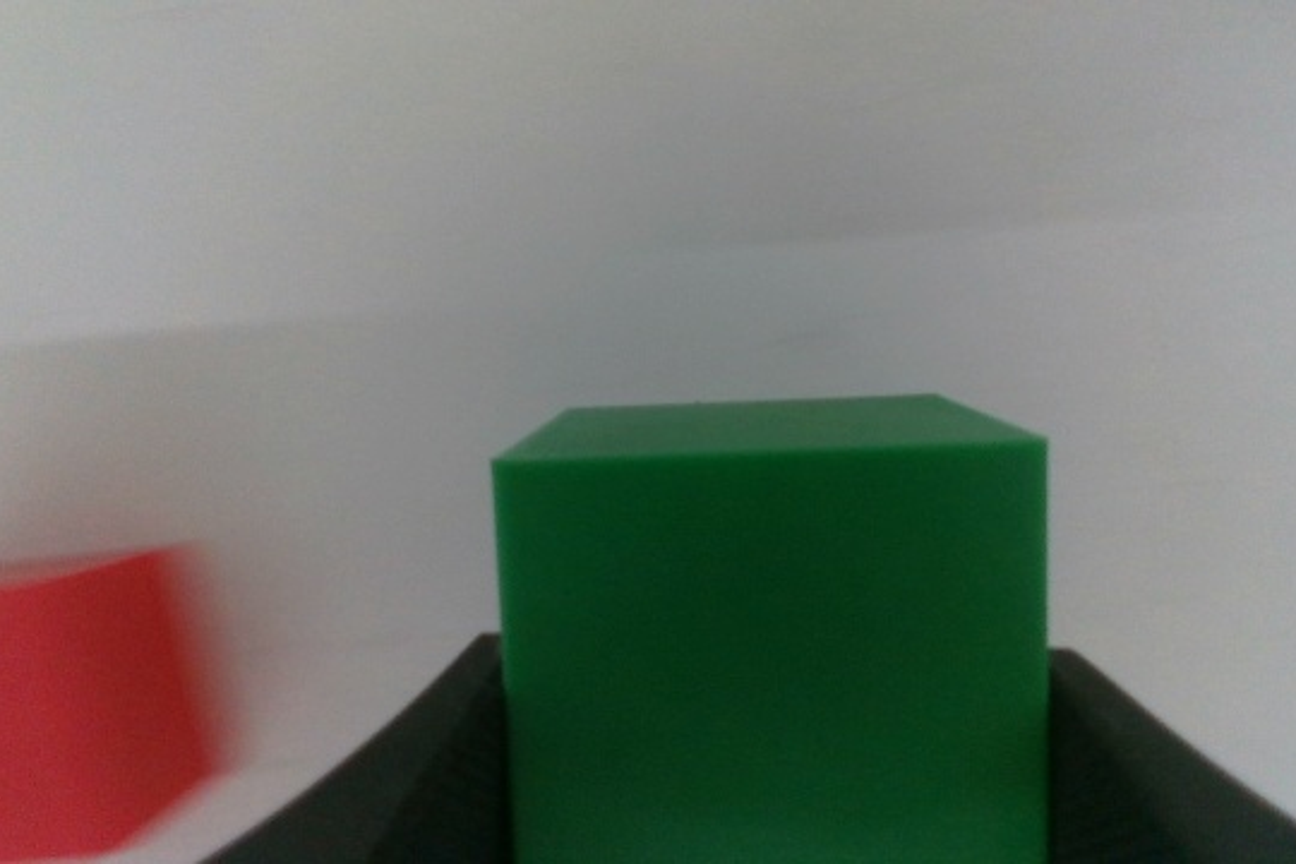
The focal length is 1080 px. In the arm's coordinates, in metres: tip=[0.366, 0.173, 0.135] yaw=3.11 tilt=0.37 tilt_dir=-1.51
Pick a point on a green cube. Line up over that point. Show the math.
Green cube: pixel (769, 627)
Going straight down, the gripper lands at: (771, 719)
Offset right in the picture ≈ 0.000 m
Offset up in the picture ≈ 0.010 m
Picture right, in the arm's axes = (cos(yaw), sin(yaw)) = (cos(3.11), sin(3.11)) = (-1.000, 0.032)
Picture up, in the arm's axes = (-sin(yaw), cos(yaw)) = (-0.032, -1.000)
Move = offset right * picture right + offset up * picture up = 0.000 * (-1.000, 0.032) + 0.010 * (-0.032, -1.000) = (0.000, -0.010) m
Goal = tip + move = (0.366, 0.173) + (0.000, -0.010) = (0.366, 0.163) m
Length of the move = sqrt(0.000^2 + (-0.010)^2) = 0.010 m
Lined up before the move (within 0.02 m)? 0.010 < 0.02, so yes
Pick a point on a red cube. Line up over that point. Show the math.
Red cube: pixel (63, 704)
Going straight down, the gripper lands at: (771, 719)
Offset right in the picture ≈ -0.123 m
Offset up in the picture ≈ -0.017 m
Picture right, in the arm's axes = (cos(yaw), sin(yaw)) = (cos(3.11), sin(3.11)) = (-1.000, 0.032)
Picture up, in the arm's axes = (-sin(yaw), cos(yaw)) = (-0.032, -1.000)
Move = offset right * picture right + offset up * picture up = -0.123 * (-1.000, 0.032) + (-0.017) * (-0.032, -1.000) = (0.124, 0.013) m
Goal = tip + move = (0.366, 0.173) + (0.124, 0.013) = (0.490, 0.186) m
Length of the move = sqrt(0.124^2 + 0.013^2) = 0.125 m
Lined up before the move (within 0.02 m)? 0.125 >= 0.02, so no
